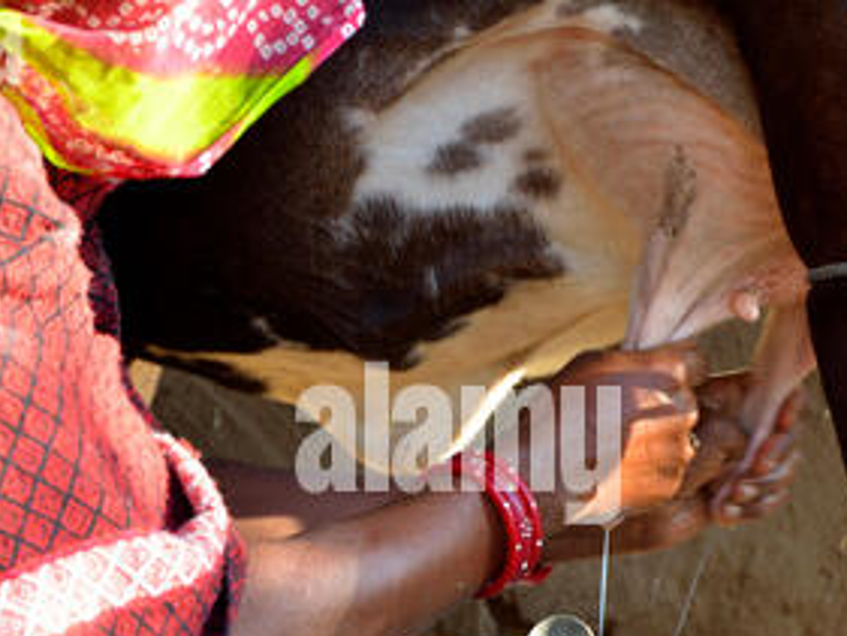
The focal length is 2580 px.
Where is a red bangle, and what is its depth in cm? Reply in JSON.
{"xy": [510, 519], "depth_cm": 132.1}
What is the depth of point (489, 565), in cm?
133.0
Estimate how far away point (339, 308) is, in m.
1.64
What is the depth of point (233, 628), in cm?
122.0
